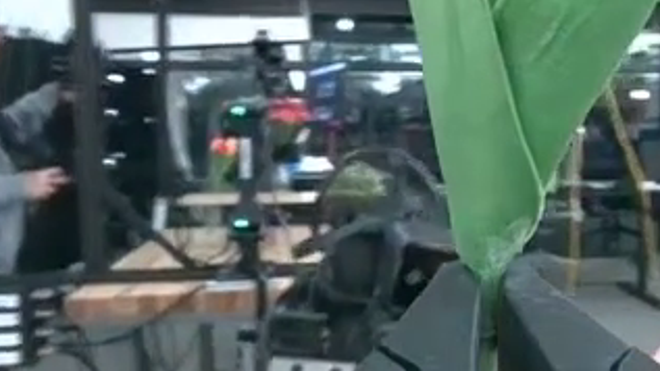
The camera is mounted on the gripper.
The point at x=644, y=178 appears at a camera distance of 422.0 centimeters.
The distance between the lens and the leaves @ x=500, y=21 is 10.2 centimeters.
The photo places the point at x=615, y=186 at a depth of 421.7 centimeters.
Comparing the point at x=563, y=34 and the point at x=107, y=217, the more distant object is the point at x=107, y=217.
